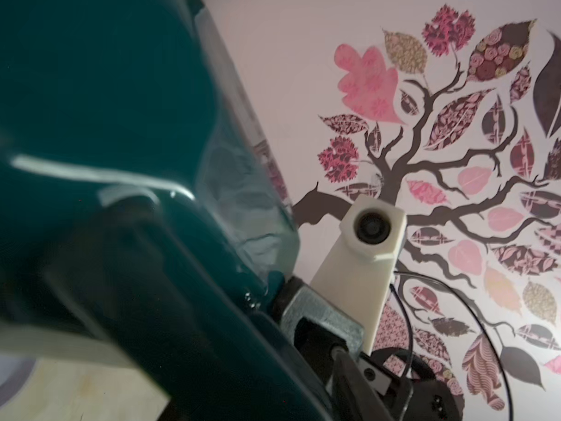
Q: Now determine: point (511, 241) or point (440, 414), which is farther from the camera? Return JSON.
A: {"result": "point (511, 241)"}
Q: how far apart point (452, 405) and point (379, 195)
(in inches) Return JSON.
A: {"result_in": 17.7}
Q: What's the distance from my viewpoint to point (452, 405) (inches)? Return JSON.
A: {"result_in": 8.7}
Q: So how far away from us is point (379, 195) in this picture (inches)? Return JSON.
A: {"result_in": 25.0}
Q: Is point (364, 396) or point (347, 192) the nearer one? Return JSON.
A: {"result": "point (364, 396)"}
Q: How far are point (440, 414) and point (347, 192) from each other (inches)? Return JSON.
A: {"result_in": 18.1}
Q: Let me know whether point (320, 20) is farther from the camera than 9.8 inches. Return JSON.
A: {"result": true}
